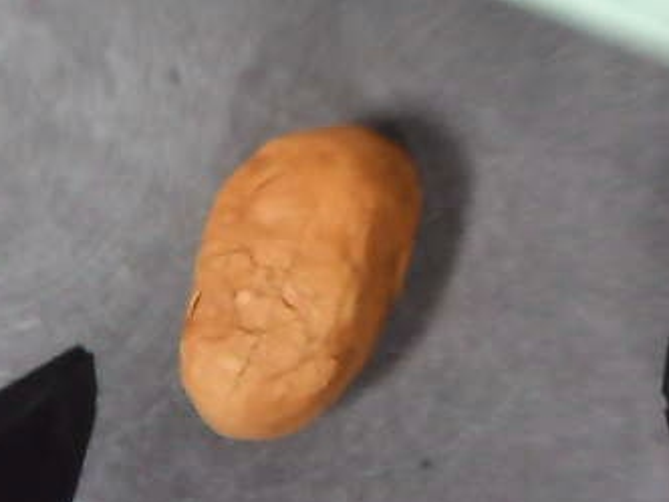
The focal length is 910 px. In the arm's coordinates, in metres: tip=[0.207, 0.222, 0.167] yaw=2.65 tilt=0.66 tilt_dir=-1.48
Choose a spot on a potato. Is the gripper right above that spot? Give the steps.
Potato: at (311, 228)
Spot straight below the gripper: (582, 344)
Error right in the image ≈ -0.060 m
Error up in the image ≈ 0.029 m
Image right, in the arm's axes = (cos(yaw), sin(yaw)) = (cos(2.65), sin(2.65)) = (-0.882, 0.472)
Image up, in the arm's axes = (-sin(yaw), cos(yaw)) = (-0.472, -0.882)
Move = error right · image right + error up · image up = -0.060 · (-0.882, 0.472) + 0.029 · (-0.472, -0.882) = (0.039, -0.054) m
Goal = tip + move = (0.207, 0.222) + (0.039, -0.054) = (0.246, 0.168) m
Length of the move = √(0.039² + (-0.054)²) = 0.067 m
Lined up (within 0.02 m)? 0.067 ≥ 0.02, so no
